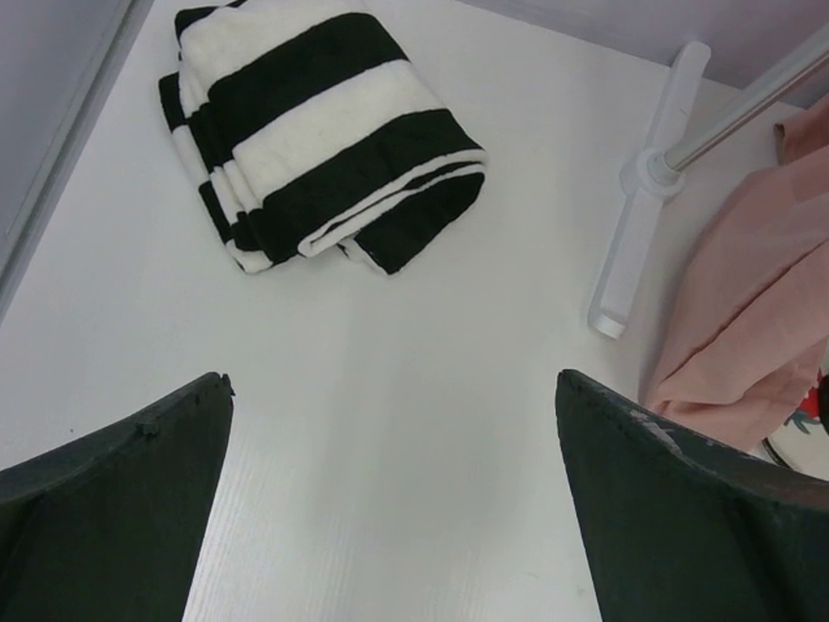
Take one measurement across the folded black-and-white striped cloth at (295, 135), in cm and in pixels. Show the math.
Physical size ~ 22.6 cm
Endpoints: (206, 208), (402, 50)
Apparent size = sqrt((402 - 206)**2 + (208 - 50)**2) = 252 px
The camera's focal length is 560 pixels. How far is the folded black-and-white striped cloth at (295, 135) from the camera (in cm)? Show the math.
Depth = focal length * physical size / apparent size = 560 * 22.6 / 252 = 50.2 cm
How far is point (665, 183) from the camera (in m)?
0.540
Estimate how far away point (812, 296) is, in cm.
31.8
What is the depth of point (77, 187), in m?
0.473
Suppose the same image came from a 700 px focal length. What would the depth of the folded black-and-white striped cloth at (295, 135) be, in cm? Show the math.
Depth = focal length * physical size / apparent size = 700 * 22.6 / 252 = 62.8 cm
